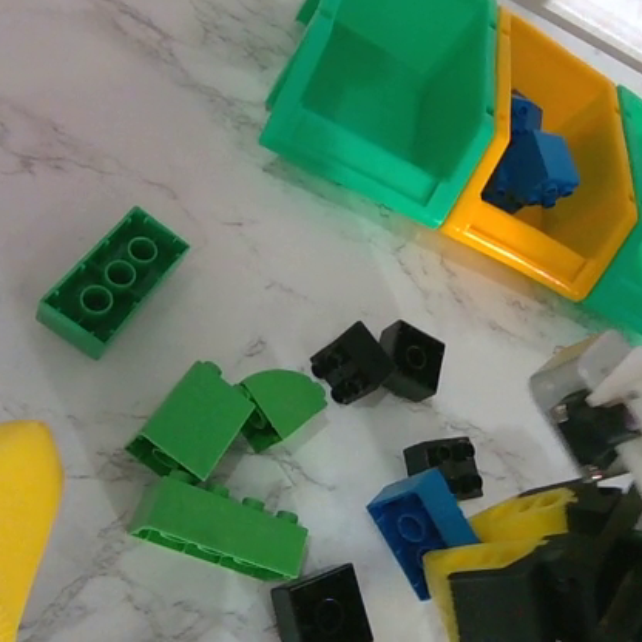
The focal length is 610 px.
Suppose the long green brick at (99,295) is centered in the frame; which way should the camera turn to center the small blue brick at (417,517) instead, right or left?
Right
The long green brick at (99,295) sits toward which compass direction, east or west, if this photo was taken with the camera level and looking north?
West
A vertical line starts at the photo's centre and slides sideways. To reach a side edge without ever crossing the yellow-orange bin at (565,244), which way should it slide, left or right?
Left
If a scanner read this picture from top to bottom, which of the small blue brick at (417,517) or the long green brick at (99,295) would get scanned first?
The long green brick
